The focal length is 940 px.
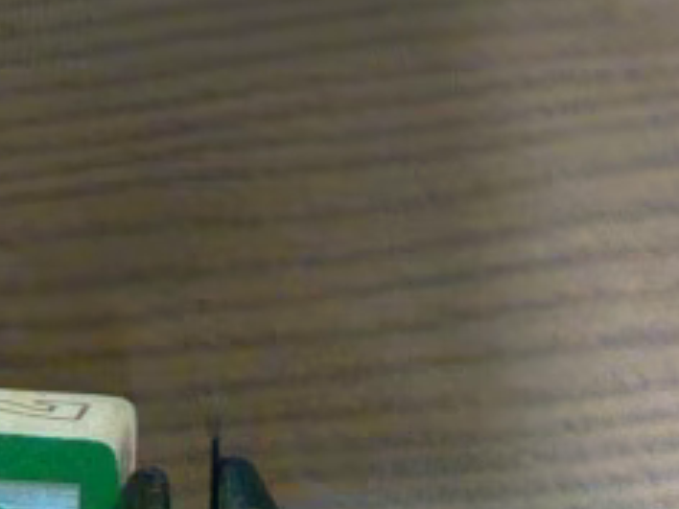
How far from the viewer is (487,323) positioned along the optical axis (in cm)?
12.5

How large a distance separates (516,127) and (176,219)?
0.046m

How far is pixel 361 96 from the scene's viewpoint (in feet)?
0.404

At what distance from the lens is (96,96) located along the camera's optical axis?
117 millimetres

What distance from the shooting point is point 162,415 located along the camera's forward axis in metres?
0.117

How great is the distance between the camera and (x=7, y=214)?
0.115 metres

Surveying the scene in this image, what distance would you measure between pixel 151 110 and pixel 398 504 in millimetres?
59

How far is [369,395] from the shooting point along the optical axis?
0.122 metres

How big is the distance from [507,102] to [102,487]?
0.238 feet

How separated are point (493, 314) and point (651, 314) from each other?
0.020m

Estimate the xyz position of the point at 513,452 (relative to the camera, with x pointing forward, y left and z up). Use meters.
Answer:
(0.125, -0.021, -0.025)

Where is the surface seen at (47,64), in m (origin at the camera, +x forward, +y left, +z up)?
(0.116, 0.038, 0.025)

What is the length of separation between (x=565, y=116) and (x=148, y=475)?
0.072 m

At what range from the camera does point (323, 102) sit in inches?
4.81

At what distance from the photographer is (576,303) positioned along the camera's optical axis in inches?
5.00

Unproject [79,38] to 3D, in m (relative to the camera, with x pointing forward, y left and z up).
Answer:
(0.117, 0.034, 0.028)

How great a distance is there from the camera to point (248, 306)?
0.120 meters

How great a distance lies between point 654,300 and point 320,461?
4.8cm
